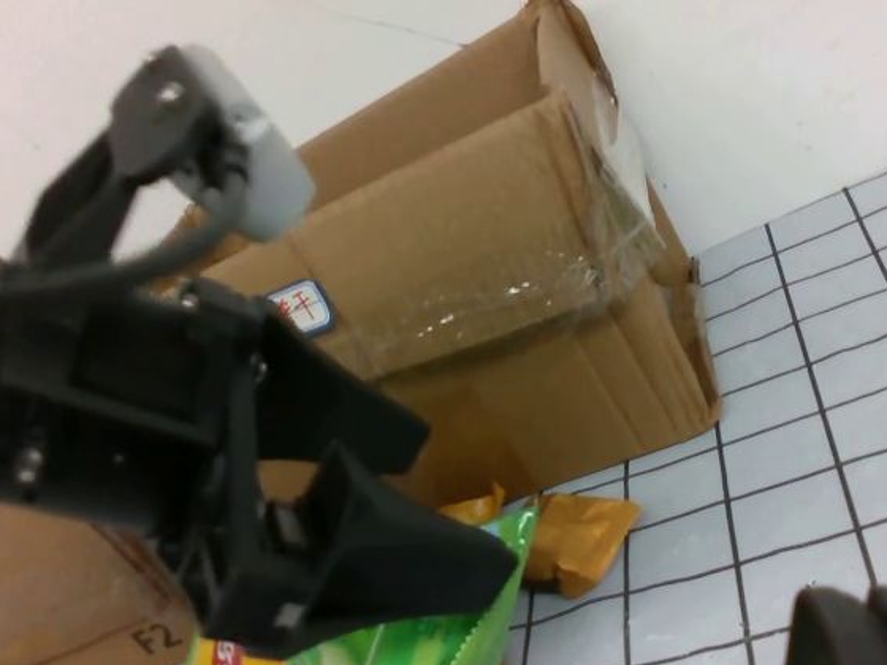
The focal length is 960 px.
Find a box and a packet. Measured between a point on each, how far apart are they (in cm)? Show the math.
Box: at (487, 246), depth ≈ 39.2 cm
Packet: at (582, 531), depth ≈ 41.6 cm
Offset in the image plane ≈ 12.7 cm
Depth offset = 41.6 - 39.2 = 2.4 cm
Straight-line distance = √(offset in the image plane² + depth offset²) = √(12.7² + 2.4²) = 12.9 cm
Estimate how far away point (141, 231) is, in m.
0.644
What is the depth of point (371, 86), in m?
0.572
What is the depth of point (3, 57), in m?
0.581
